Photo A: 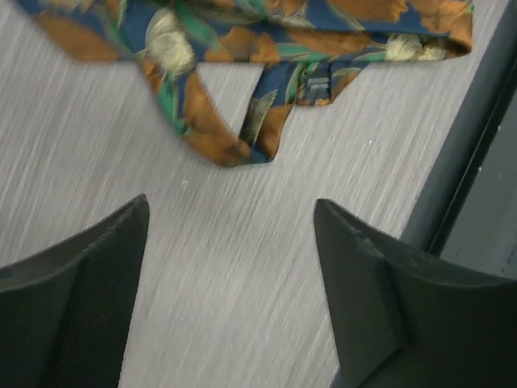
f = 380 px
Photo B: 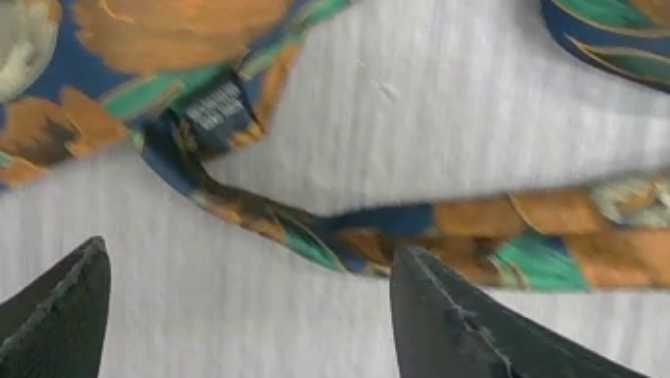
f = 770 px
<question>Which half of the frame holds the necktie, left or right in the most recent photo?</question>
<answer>Left.</answer>
